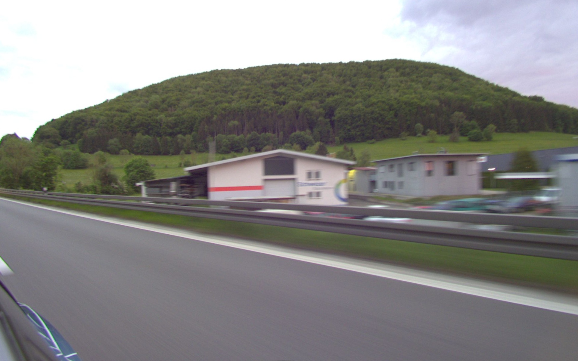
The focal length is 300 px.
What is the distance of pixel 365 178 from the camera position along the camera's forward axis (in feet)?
237

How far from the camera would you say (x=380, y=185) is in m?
64.8

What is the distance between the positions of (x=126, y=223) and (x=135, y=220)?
1.55ft

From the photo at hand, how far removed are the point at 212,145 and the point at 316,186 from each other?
2130cm

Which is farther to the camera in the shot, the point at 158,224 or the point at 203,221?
the point at 158,224

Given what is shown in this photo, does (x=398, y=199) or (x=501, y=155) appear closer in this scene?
(x=398, y=199)

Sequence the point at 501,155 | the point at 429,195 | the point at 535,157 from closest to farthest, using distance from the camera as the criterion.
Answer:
the point at 535,157 → the point at 429,195 → the point at 501,155

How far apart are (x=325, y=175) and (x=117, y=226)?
3685 cm

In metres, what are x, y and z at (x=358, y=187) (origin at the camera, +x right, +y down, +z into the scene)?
(18.87, 2.09, 76.86)

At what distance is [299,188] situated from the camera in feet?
148

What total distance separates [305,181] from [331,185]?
13.4ft

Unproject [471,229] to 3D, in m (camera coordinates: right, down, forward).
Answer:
(2.88, 0.75, 4.62)

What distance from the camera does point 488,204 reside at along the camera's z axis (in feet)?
94.0

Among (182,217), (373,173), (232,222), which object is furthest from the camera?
(373,173)

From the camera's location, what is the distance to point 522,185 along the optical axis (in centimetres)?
4300

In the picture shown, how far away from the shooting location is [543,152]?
6789 centimetres

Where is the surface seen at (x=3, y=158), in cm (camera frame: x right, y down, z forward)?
(-7425, -528, 7937)

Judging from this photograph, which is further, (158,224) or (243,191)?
(243,191)

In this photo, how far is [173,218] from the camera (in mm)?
10820

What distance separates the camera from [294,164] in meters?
45.0

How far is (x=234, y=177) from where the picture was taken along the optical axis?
43.5m

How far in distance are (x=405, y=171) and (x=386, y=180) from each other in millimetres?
7479

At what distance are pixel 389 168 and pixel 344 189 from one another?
1923 cm
